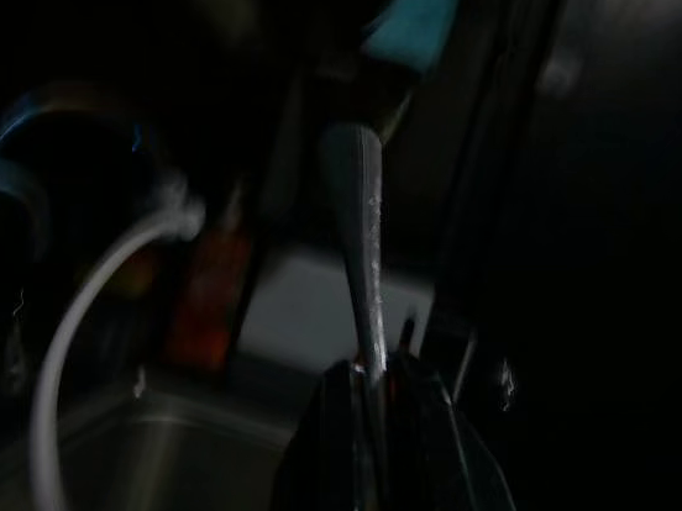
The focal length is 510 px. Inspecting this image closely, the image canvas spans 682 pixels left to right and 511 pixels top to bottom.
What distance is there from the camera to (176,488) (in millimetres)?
632

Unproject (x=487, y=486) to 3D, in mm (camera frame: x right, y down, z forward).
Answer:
(21, 33, 72)

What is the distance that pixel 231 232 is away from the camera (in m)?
0.747

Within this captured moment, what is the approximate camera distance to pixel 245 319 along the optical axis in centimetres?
89.7

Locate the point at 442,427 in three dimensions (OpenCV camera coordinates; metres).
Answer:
(0.016, 0.027, 0.080)

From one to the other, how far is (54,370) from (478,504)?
14.10 inches

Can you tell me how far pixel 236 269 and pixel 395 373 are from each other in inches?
26.67

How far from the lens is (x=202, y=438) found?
644 millimetres

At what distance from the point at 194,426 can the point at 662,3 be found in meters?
1.019

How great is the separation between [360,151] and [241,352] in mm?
802

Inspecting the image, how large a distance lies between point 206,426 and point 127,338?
0.504 ft

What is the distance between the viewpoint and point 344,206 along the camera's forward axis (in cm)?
11.3

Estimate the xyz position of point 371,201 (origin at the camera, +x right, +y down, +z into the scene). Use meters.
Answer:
(0.007, -0.012, 0.113)

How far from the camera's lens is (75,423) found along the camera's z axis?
53.4 cm

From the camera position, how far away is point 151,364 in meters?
0.724

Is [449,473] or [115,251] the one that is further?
[115,251]

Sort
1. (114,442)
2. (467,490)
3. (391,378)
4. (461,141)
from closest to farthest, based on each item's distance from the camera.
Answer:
1. (467,490)
2. (391,378)
3. (114,442)
4. (461,141)

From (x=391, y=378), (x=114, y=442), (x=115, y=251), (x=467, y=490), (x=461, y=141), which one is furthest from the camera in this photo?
(x=461, y=141)

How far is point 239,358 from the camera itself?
0.848 metres

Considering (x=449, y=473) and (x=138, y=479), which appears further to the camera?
(x=138, y=479)

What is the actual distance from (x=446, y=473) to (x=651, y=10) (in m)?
1.067

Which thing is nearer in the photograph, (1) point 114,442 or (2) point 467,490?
(2) point 467,490

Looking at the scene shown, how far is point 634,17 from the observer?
884 millimetres
